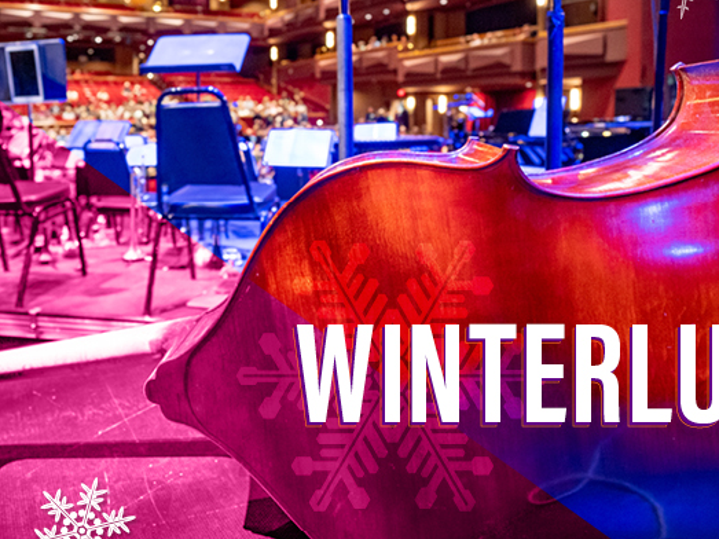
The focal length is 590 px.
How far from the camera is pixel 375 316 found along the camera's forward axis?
81cm

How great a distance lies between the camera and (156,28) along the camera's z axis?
22.6m

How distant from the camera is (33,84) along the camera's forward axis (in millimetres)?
3045

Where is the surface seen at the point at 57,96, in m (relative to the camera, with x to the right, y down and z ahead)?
(-1.69, -0.96, 3.09)

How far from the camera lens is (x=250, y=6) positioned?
87.0 feet

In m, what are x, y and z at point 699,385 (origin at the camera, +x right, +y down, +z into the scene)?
(0.41, 0.14, 0.80)

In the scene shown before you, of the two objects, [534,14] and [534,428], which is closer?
[534,428]

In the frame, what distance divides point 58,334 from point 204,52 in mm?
1216

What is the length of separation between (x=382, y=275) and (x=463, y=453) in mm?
258

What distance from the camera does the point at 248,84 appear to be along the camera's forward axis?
2512cm

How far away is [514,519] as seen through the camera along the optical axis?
0.82 metres

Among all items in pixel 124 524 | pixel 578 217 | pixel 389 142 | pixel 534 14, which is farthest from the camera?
pixel 534 14

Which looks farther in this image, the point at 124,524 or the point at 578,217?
the point at 124,524

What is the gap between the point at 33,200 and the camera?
2.19 meters

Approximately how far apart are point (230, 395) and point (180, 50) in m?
1.89

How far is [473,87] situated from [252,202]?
16510 millimetres

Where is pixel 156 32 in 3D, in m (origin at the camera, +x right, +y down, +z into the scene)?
(-8.29, -9.62, 22.77)

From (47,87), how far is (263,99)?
21.4m

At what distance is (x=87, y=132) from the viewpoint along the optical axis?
481 cm

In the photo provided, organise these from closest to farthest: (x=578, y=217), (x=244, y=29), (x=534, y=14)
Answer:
(x=578, y=217) → (x=534, y=14) → (x=244, y=29)

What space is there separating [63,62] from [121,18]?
22010mm

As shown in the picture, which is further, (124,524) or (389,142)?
(389,142)

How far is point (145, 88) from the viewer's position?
23.1 meters
